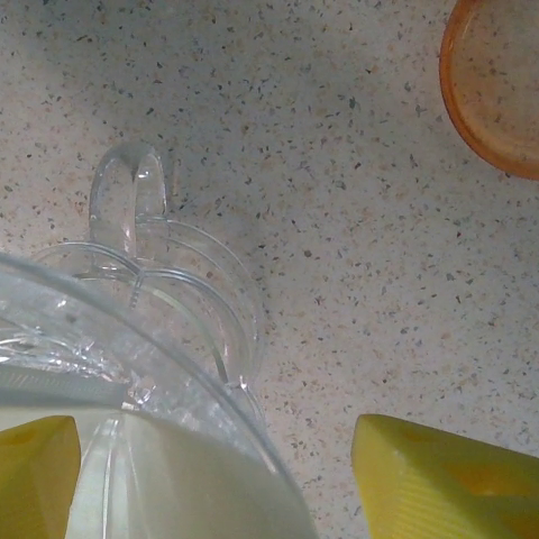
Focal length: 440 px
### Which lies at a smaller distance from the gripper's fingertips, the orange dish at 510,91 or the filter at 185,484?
The filter.

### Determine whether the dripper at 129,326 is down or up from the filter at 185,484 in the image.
Up.

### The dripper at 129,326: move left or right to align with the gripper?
Right.

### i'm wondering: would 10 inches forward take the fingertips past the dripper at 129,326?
Yes.

